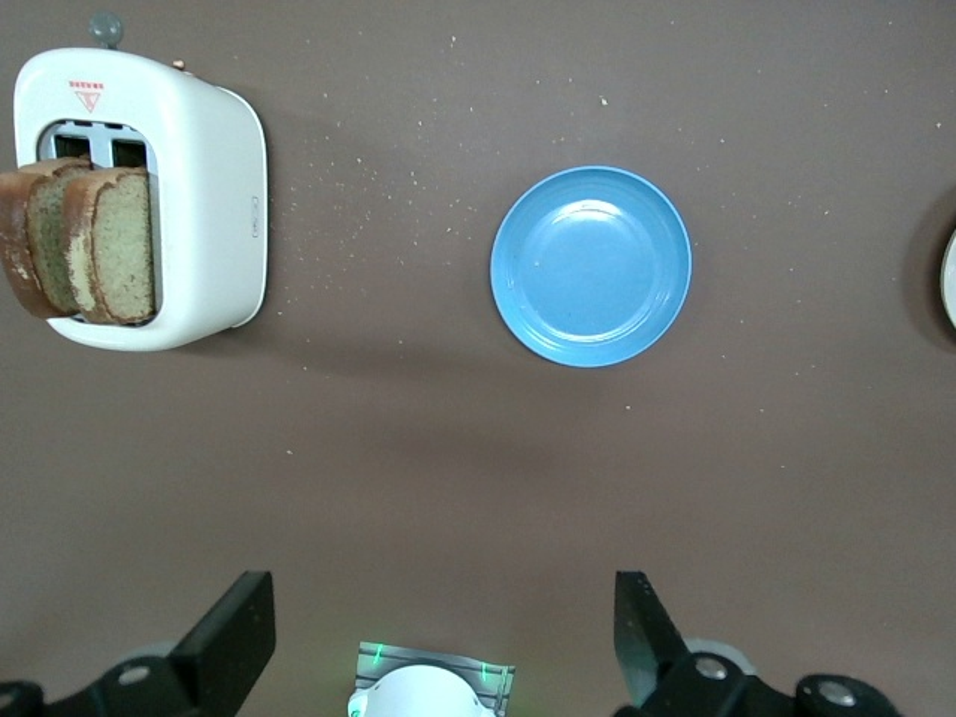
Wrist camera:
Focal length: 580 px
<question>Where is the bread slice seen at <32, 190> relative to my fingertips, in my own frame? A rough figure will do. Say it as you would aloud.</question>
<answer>Left by two hundred eighty-one millimetres, up by one hundred fifty-six millimetres and forward by two hundred twenty millimetres</answer>
